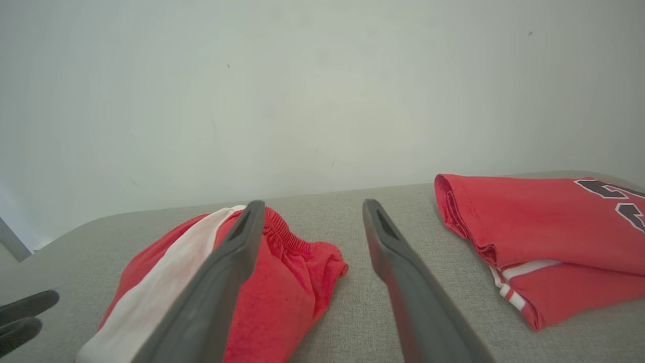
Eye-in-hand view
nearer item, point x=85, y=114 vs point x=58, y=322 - Point x=58, y=322.
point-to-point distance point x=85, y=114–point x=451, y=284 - 33.5 inches.
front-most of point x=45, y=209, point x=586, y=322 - Point x=586, y=322.
